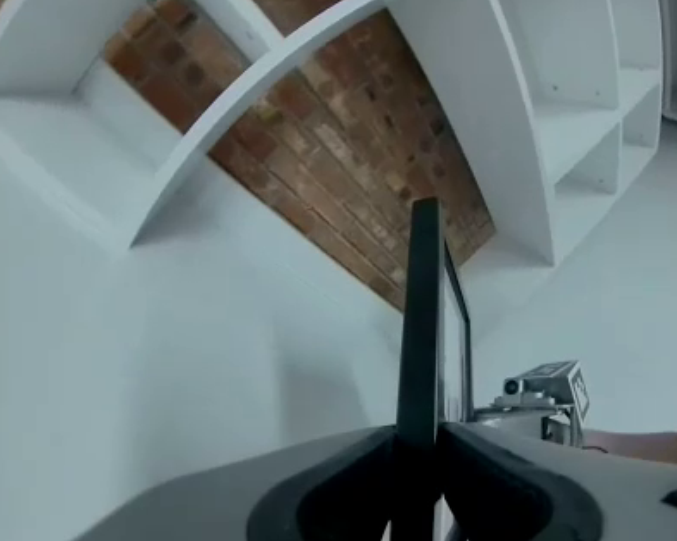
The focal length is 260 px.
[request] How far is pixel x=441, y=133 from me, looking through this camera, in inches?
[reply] Roughly 24.2 in.
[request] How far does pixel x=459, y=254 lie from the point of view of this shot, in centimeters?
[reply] That's 86.5 cm.
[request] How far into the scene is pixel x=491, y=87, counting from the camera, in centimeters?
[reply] Close to 33.2 cm.
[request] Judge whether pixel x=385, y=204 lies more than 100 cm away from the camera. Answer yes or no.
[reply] no
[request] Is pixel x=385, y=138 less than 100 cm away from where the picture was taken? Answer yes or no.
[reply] yes
